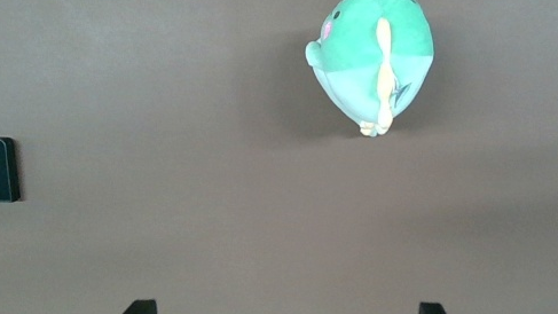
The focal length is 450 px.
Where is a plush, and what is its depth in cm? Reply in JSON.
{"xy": [370, 59], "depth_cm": 37.6}
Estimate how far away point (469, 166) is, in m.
0.575
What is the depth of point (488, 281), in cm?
60.2
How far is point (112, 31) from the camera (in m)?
0.548
